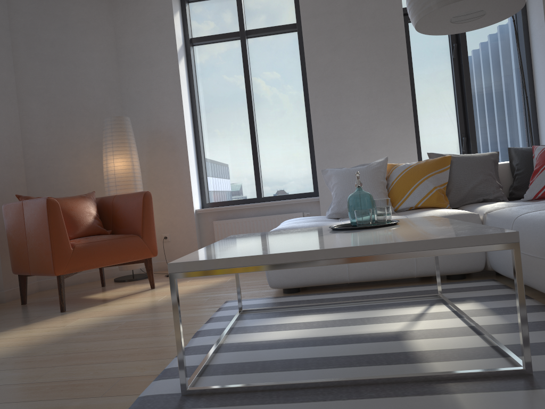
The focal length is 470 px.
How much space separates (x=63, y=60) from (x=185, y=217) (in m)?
1.93

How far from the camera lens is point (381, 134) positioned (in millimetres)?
4682

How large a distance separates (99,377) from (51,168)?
318 centimetres

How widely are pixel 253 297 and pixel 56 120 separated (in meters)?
2.83

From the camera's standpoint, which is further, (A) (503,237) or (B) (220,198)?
(B) (220,198)

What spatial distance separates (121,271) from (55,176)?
1142mm

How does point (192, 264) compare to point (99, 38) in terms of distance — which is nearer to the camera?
point (192, 264)

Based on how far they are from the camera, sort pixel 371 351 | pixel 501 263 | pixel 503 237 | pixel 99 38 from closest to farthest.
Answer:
pixel 503 237 → pixel 371 351 → pixel 501 263 → pixel 99 38

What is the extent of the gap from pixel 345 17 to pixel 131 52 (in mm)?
2229

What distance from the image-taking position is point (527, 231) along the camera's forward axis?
2.23 meters

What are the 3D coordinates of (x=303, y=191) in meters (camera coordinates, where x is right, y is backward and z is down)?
(0.34, -5.24, -0.14)

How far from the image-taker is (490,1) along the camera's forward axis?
228cm

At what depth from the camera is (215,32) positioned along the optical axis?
531 cm

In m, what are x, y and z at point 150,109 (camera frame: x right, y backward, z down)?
(-1.27, -4.93, -0.99)

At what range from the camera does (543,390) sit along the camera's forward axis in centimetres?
131

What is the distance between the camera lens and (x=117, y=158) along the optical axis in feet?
14.4

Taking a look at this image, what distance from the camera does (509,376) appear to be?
1.42 m

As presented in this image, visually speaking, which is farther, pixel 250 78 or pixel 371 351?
pixel 250 78

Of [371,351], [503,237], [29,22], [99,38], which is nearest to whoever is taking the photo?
[503,237]

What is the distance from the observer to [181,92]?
16.0 ft

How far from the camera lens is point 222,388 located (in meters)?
1.52

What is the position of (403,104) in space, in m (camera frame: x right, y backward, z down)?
(1.29, -4.66, -0.99)

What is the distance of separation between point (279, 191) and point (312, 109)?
1015 millimetres
